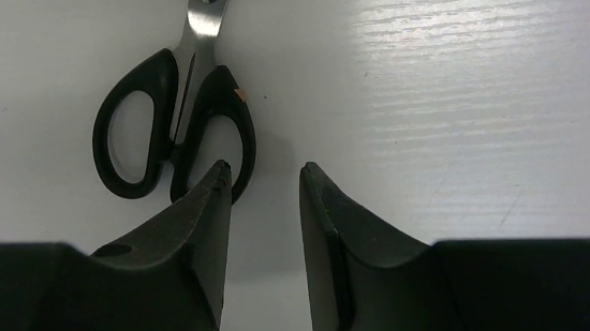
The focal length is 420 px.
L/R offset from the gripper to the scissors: 0.020 m to the left.
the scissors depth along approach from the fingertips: 0.027 m.
